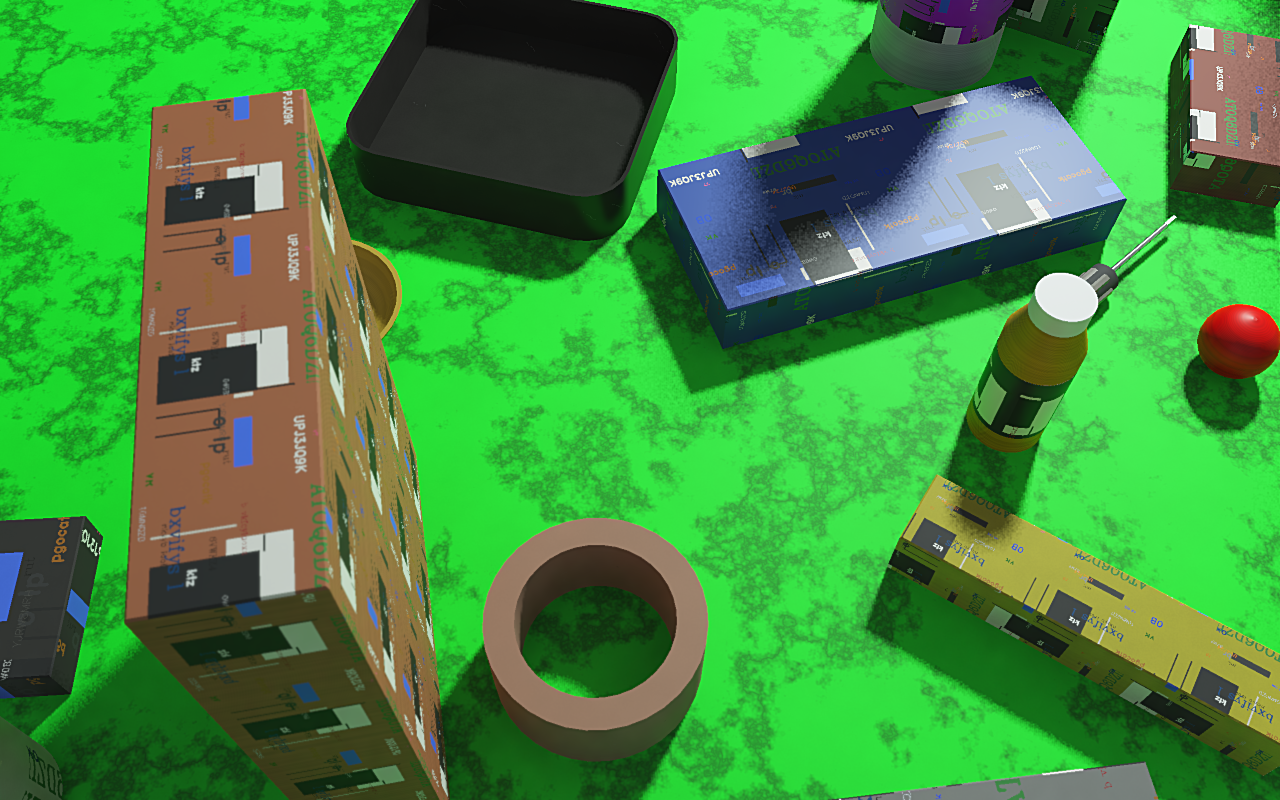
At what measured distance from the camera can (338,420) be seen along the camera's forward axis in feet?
1.26

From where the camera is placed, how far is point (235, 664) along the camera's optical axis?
349 millimetres

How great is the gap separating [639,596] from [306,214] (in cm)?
28.9

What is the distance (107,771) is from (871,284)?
1.562ft

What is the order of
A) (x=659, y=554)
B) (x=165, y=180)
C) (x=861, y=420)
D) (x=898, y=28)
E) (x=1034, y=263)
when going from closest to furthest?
(x=165, y=180) → (x=659, y=554) → (x=861, y=420) → (x=1034, y=263) → (x=898, y=28)

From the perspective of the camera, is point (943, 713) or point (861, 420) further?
point (861, 420)

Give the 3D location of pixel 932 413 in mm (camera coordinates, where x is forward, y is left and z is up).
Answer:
(667, -166, -8)

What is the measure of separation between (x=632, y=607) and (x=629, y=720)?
0.09 m

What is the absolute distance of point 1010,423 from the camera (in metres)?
0.63

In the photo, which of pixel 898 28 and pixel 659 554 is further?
pixel 898 28

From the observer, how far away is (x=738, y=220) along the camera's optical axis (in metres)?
0.69

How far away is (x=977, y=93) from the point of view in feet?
2.48

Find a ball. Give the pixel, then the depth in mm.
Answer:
(1239, 341), 650 mm

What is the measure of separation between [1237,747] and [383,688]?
405 mm

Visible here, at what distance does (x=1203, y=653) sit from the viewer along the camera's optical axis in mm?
553

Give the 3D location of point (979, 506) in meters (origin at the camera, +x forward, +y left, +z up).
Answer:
(0.594, -0.172, -0.054)

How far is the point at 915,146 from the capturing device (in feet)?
2.39

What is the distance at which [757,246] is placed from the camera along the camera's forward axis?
0.68 m
